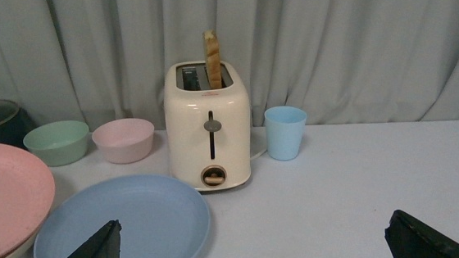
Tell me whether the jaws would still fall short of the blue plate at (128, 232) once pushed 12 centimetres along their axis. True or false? true
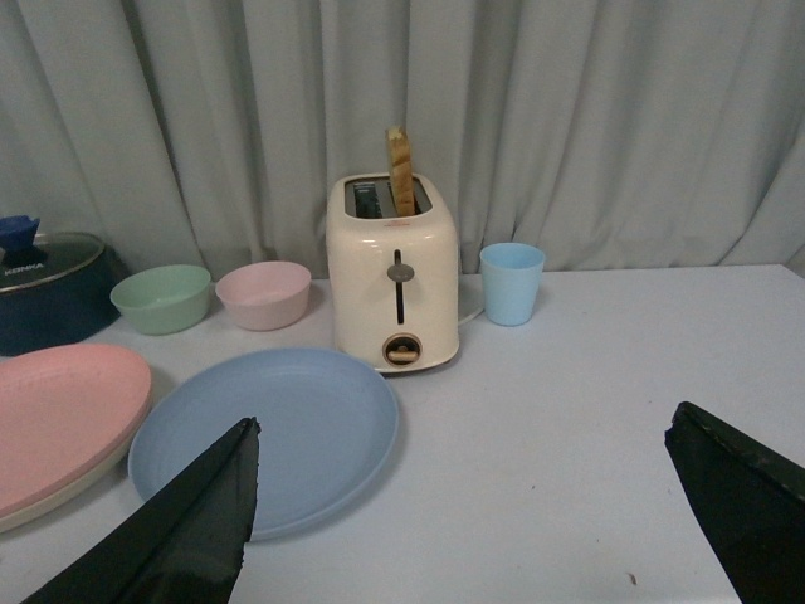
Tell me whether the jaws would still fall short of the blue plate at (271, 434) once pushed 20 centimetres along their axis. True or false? true
